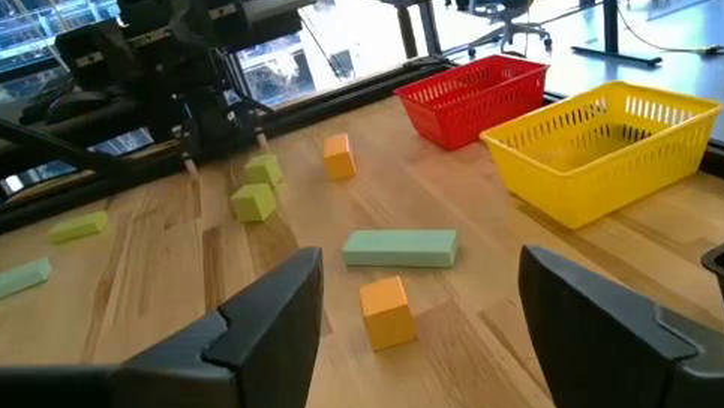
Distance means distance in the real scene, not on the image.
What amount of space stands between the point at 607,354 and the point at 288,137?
0.666 metres

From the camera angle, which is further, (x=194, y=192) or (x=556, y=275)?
(x=194, y=192)

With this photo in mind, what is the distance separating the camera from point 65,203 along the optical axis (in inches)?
26.67

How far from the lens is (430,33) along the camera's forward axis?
3.283m

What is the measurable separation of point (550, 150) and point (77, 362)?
429 mm

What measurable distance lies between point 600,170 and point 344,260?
0.682 feet

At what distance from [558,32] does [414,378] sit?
3798 mm

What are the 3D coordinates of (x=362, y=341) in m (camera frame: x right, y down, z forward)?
(0.001, 0.089, 0.322)

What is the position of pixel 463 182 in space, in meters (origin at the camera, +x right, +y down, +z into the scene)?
(0.099, -0.021, 0.466)

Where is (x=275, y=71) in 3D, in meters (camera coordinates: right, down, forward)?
(-0.607, -0.936, 3.405)

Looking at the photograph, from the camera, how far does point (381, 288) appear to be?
314 millimetres

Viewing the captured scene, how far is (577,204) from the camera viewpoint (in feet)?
1.127

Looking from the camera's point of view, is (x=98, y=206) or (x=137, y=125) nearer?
(x=98, y=206)

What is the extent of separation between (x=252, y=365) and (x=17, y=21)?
13.025 ft

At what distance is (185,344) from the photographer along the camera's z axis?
0.065 m

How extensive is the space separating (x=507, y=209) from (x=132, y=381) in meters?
0.396

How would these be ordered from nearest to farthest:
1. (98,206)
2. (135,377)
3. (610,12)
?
(135,377), (98,206), (610,12)

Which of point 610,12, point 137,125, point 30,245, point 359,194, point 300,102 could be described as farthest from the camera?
point 610,12

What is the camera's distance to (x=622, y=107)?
0.433 meters

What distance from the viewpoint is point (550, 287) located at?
0.088 meters

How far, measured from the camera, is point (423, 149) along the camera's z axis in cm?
55.4

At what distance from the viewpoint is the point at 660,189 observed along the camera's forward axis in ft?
1.223
